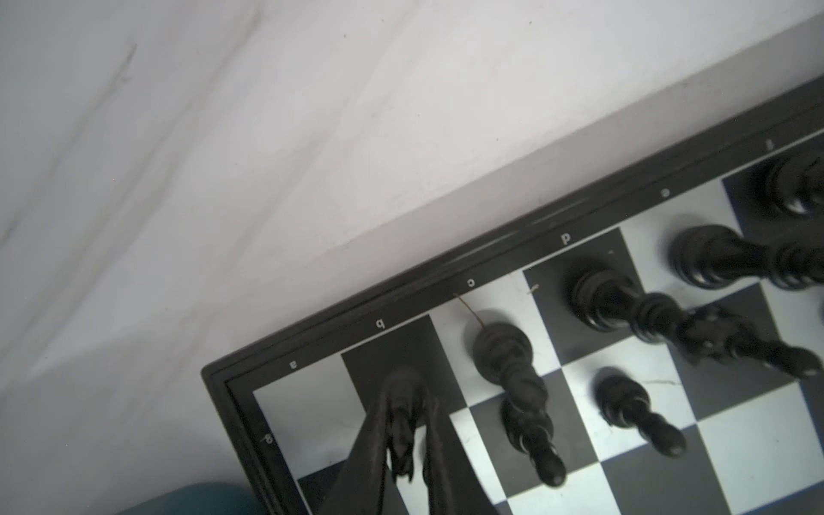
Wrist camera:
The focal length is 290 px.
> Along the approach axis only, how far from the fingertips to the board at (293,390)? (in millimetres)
I'd say 14 millimetres.
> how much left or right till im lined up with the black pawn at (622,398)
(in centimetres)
About 7.2 centimetres right, I think.
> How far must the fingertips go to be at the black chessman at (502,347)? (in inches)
I'd put it at 1.5 inches.
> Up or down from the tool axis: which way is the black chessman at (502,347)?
The gripper should go up.
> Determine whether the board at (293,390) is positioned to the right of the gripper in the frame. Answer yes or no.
no
